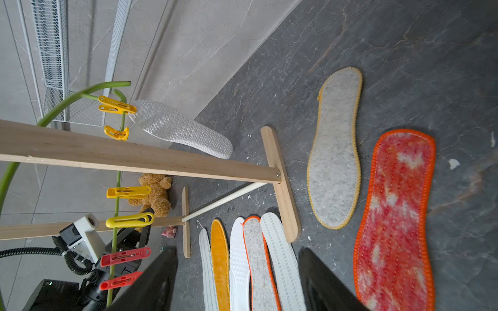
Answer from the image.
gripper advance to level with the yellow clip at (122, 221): 11.6cm
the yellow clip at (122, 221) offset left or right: 16.6cm to the left
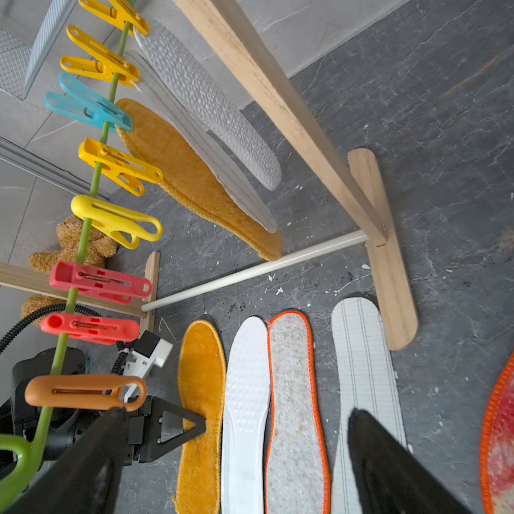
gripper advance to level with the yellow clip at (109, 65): 19.1cm
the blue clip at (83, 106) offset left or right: 11.3cm to the left
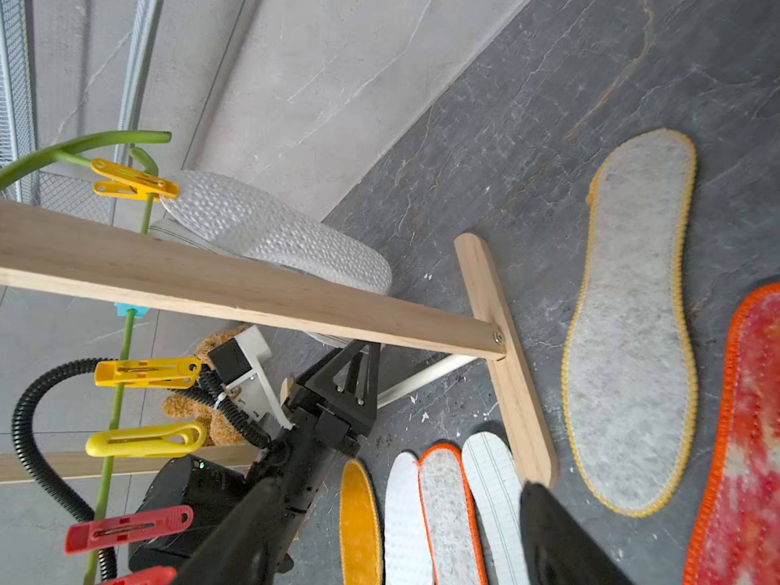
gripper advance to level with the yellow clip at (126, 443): 7.9cm
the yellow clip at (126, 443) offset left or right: 15.4cm to the left
